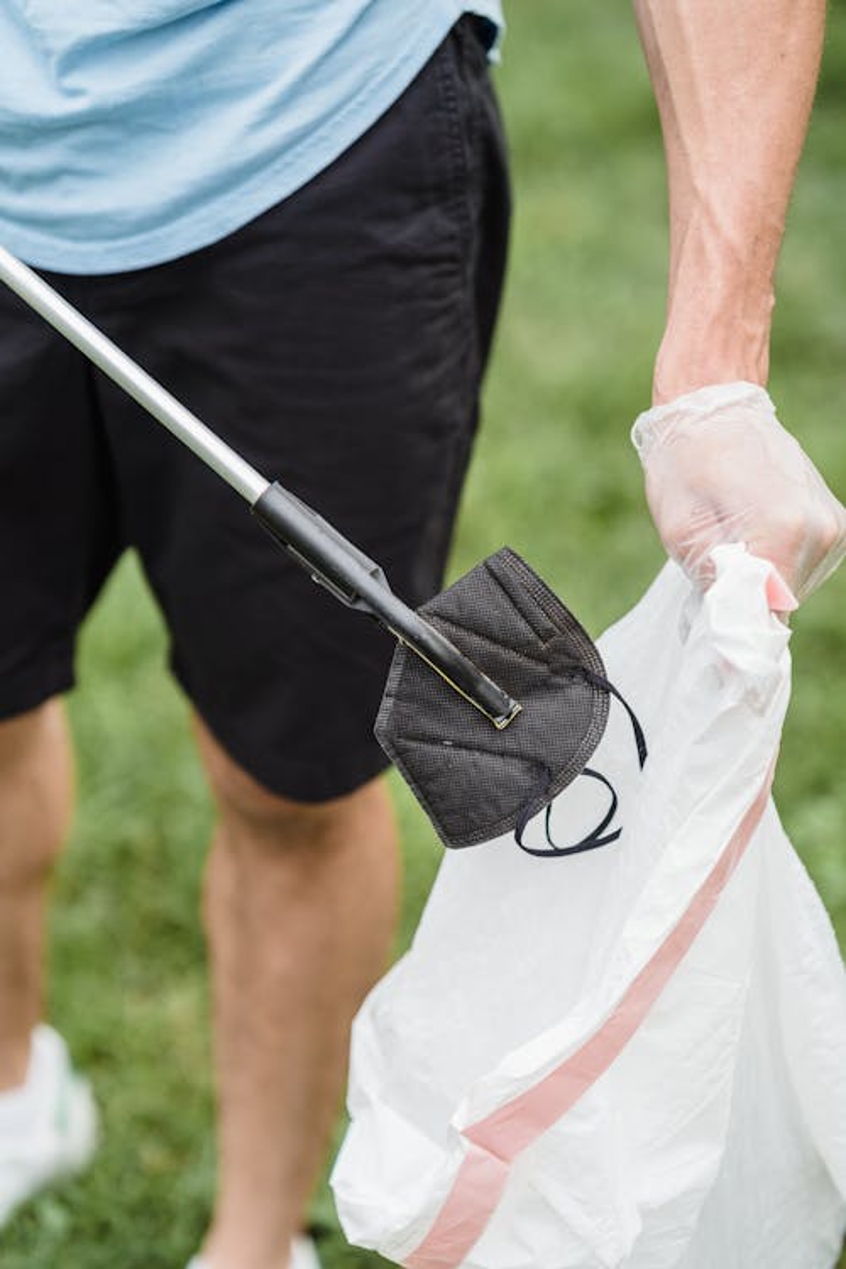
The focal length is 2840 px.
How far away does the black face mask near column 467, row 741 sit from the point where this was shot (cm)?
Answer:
approximately 143.7 cm
